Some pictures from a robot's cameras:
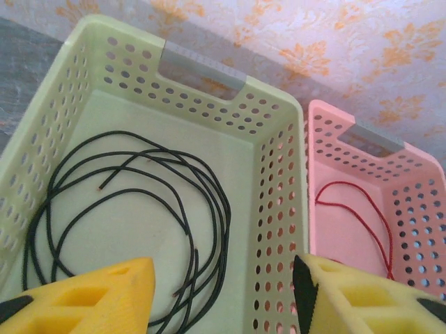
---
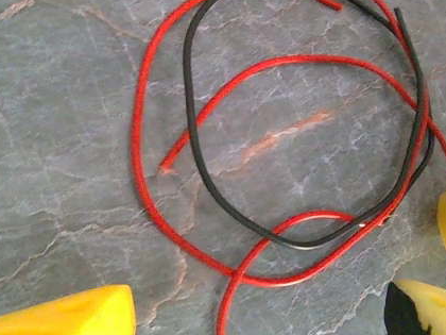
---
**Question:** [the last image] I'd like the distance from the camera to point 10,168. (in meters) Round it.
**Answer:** 0.14

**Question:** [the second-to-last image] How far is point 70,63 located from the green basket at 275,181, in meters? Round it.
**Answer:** 0.20

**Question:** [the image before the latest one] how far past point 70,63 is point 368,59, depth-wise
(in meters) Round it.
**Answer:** 0.08

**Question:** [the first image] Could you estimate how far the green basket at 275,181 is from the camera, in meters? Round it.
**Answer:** 0.27

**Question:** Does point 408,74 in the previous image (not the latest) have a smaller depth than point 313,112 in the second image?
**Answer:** no

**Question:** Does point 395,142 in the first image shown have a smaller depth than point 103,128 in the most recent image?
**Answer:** no

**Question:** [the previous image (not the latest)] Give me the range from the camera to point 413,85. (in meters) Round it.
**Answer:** 0.30

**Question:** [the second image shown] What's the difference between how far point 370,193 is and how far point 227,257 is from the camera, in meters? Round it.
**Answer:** 0.03

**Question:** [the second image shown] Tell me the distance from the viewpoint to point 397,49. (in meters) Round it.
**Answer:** 0.22

